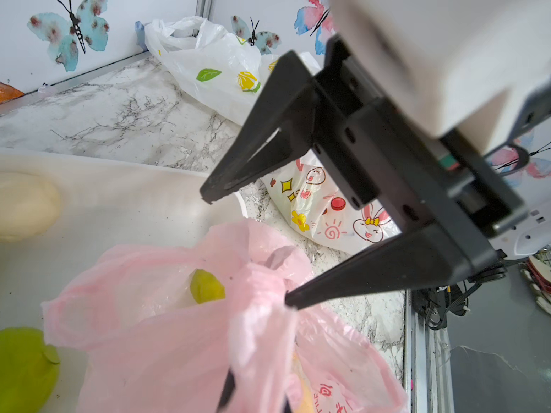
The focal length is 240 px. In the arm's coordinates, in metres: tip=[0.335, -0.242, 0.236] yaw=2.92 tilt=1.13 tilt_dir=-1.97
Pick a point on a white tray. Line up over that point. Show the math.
White tray: at (131, 203)
Going straight down, the gripper lands at: (179, 384)
Gap right in the image ~ -0.100 m
Gap up in the image ~ 0.200 m
Image right, in the arm's axes = (cos(yaw), sin(yaw)) = (cos(2.92), sin(2.92)) = (-0.976, 0.220)
Image up, in the arm's axes = (-sin(yaw), cos(yaw)) = (-0.220, -0.976)
Move = gap right * image right + gap up * image up = -0.100 * (-0.976, 0.220) + 0.200 * (-0.220, -0.976) = (0.054, -0.217) m
New position = tip + move = (0.335, -0.242) + (0.054, -0.217) = (0.389, -0.459) m
Length of the move = sqrt(0.054**2 + (-0.217)**2) = 0.224 m
Lined up already (within 0.02 m)? 0.224 >= 0.02, so no
